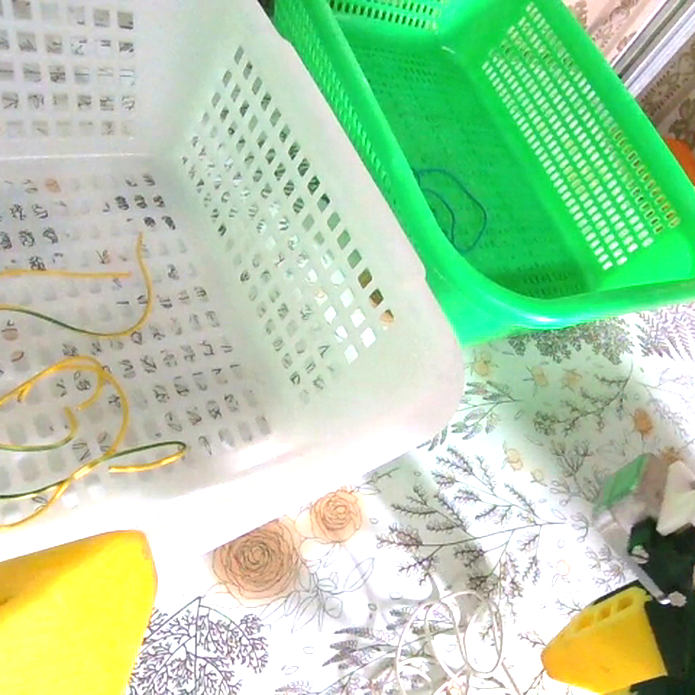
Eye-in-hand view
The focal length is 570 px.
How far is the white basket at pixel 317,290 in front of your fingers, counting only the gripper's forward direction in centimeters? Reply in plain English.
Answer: About 17.5 centimeters, forward only.
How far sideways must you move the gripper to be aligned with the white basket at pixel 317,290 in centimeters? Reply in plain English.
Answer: Approximately 5.1 centimeters to the left.
